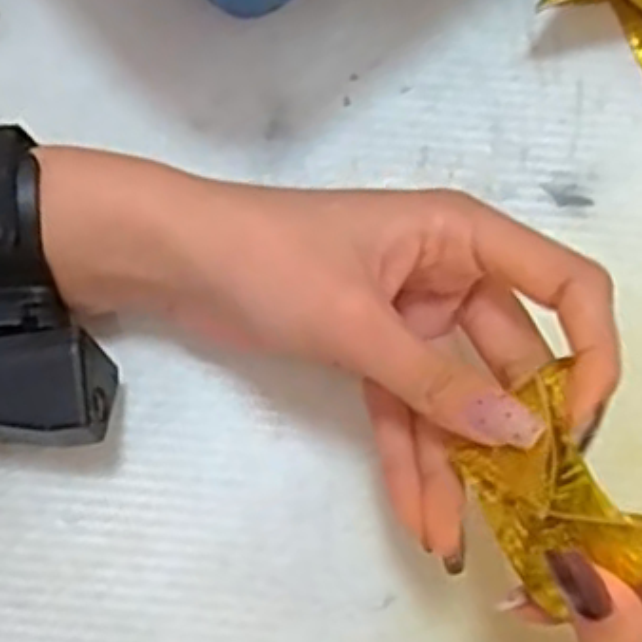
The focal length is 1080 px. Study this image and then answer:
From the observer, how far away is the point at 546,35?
387mm

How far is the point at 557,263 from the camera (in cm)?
28.7

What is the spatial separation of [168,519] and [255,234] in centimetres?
10.4

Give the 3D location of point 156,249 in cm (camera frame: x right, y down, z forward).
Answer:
(-4.7, -2.0, 30.9)

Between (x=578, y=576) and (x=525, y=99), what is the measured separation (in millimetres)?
196

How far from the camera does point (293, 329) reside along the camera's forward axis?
299 millimetres

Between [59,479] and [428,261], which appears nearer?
[428,261]

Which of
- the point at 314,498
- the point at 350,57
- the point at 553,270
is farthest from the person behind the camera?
the point at 350,57

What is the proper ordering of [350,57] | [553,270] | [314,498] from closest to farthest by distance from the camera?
1. [553,270]
2. [314,498]
3. [350,57]

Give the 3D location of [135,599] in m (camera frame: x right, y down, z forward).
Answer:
(-0.059, 0.089, 0.342)

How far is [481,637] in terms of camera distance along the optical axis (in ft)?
1.11

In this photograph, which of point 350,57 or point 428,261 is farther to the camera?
point 350,57

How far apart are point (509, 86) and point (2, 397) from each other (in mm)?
203

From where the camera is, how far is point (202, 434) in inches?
13.93

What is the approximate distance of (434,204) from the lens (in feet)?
0.99

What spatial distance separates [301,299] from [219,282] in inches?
1.07

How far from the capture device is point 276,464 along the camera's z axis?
13.85 inches

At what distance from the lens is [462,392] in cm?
28.6

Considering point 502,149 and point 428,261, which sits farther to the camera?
point 502,149

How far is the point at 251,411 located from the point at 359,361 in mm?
72

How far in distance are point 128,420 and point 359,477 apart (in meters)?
0.08

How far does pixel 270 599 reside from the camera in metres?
0.34

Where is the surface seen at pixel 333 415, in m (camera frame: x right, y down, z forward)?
(0.004, 0.031, 0.358)
